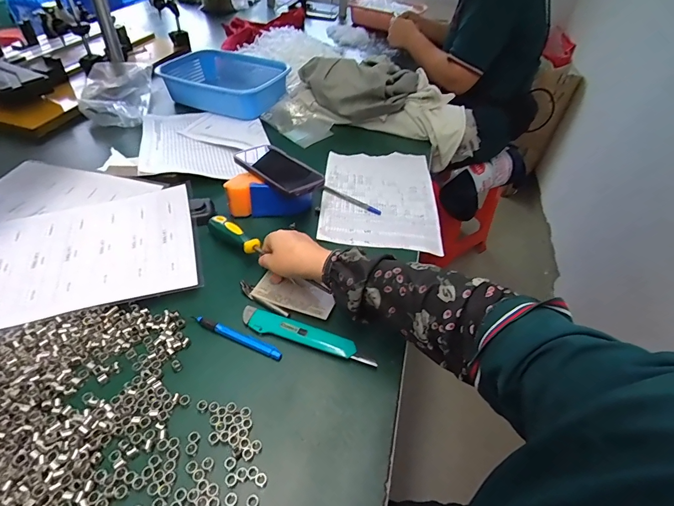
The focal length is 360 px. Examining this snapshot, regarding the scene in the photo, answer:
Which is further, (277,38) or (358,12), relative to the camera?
(358,12)

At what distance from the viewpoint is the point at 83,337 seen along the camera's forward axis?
0.425m

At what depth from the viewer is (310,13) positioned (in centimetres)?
182.8

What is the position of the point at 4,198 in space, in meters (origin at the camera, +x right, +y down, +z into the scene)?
(-0.535, -0.087, 0.584)

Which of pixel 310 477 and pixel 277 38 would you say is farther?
pixel 277 38

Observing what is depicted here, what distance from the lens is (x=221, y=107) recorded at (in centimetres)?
86.3

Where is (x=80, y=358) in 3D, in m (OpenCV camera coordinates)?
(-0.291, 0.119, 0.411)

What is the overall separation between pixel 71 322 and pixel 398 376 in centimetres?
39.5

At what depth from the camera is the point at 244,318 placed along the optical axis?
1.519 feet

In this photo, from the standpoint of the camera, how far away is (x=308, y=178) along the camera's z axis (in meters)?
0.588

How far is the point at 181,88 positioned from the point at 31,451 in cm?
78.1

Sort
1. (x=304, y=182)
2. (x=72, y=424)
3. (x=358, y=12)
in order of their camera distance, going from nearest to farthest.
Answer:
(x=72, y=424), (x=304, y=182), (x=358, y=12)

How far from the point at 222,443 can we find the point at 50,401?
0.614ft

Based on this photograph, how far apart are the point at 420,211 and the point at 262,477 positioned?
1.581 ft

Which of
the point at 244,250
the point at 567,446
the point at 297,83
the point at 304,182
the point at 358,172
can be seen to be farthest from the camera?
the point at 297,83

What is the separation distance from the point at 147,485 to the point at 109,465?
0.043 metres

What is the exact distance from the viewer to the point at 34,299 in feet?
1.480

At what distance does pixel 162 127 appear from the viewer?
820mm

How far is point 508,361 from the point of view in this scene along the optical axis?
278 millimetres

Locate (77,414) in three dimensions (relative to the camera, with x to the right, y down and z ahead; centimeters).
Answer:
(-26.5, 16.5, 37.0)

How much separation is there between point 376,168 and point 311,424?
1.706 ft

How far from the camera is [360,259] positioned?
394 millimetres

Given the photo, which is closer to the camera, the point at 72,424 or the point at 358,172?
the point at 72,424
